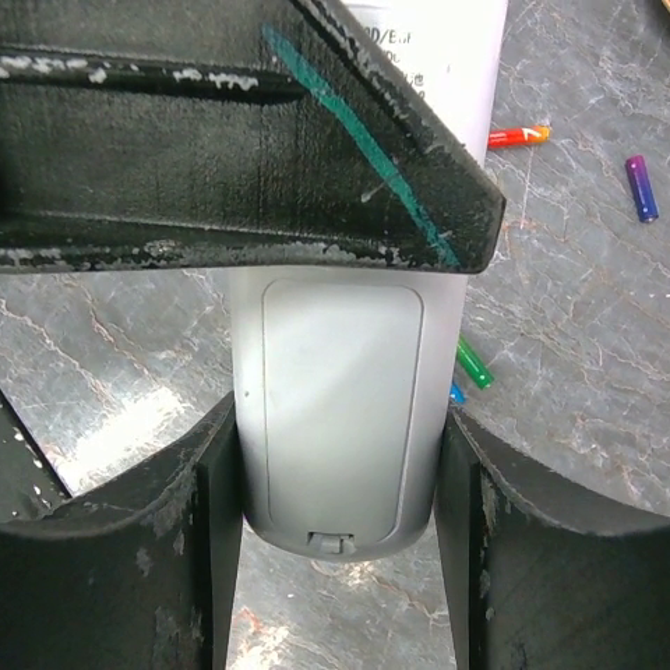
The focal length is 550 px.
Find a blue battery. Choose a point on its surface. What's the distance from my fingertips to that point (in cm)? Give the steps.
Where the fingertips would meet: at (338, 402), depth ≈ 14.9 cm
Blue battery: at (635, 166), depth ≈ 34.8 cm
Forward = object depth − fingertip depth = 34.8 − 14.9 = 19.9 cm
Right of the fingertips ≈ 18.8 cm
Down from the fingertips ≈ -12.7 cm
Distance = √(forward² + right² + down²) = √(19.9² + 18.8² + (-12.7)²) = 30.2 cm
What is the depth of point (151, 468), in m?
0.092
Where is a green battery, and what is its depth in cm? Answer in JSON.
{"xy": [468, 359], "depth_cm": 31.4}
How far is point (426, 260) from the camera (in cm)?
7.9
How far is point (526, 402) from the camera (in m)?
0.320
